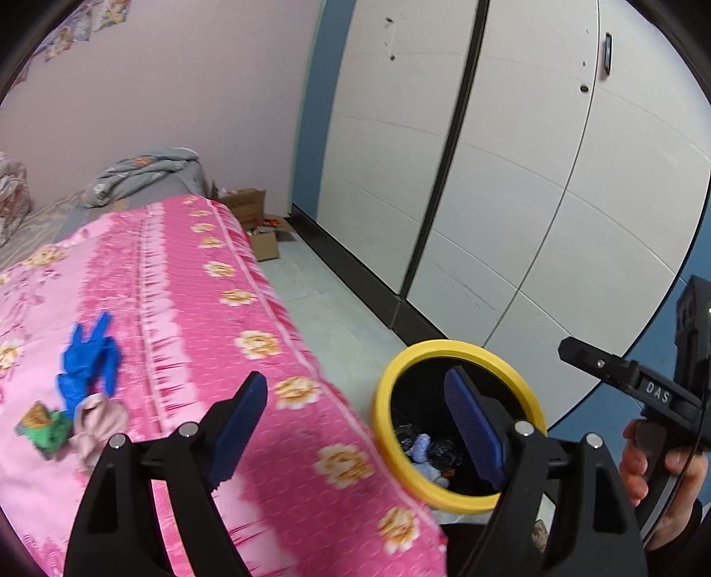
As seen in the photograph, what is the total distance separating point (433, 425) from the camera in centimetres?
51.0

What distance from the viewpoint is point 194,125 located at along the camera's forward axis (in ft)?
3.547

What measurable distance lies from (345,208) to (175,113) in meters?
1.128

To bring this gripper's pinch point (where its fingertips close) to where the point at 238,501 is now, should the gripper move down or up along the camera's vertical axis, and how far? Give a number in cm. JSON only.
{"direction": "down", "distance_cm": 12.3}

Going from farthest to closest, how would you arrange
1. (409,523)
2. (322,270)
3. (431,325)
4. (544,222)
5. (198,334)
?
(322,270), (431,325), (544,222), (198,334), (409,523)

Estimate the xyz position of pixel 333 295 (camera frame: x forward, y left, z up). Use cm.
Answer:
(135.3, 11.1, 3.1)

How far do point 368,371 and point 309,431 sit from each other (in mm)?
810

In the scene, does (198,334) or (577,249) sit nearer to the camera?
(198,334)

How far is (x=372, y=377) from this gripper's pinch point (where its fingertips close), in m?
0.914

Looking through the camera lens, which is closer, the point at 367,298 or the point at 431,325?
the point at 431,325

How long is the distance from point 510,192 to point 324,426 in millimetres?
715

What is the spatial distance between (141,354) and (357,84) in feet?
4.148

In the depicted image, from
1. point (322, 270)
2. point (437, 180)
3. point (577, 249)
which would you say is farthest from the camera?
point (322, 270)

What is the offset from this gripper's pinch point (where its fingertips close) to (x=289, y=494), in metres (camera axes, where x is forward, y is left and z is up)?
(0.047, 0.053, -0.123)

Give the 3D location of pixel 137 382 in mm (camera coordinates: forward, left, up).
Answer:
(214, 234, -86)

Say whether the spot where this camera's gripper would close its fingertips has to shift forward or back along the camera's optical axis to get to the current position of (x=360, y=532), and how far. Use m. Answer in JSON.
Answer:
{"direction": "forward", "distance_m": 0.031}

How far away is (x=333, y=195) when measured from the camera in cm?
131.4

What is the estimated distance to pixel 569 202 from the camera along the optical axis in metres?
0.482

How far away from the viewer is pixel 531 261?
618mm

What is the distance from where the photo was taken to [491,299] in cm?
75.5

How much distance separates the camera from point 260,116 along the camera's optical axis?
1.265m

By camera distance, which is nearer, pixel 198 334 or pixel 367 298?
pixel 198 334

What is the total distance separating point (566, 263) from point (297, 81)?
5.480 ft

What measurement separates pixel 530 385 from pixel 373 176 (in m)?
0.972

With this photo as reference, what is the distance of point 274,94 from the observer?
3.986 ft

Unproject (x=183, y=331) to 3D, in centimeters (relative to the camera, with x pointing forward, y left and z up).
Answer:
(28.5, 21.0, -3.6)

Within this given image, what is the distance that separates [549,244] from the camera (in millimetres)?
559
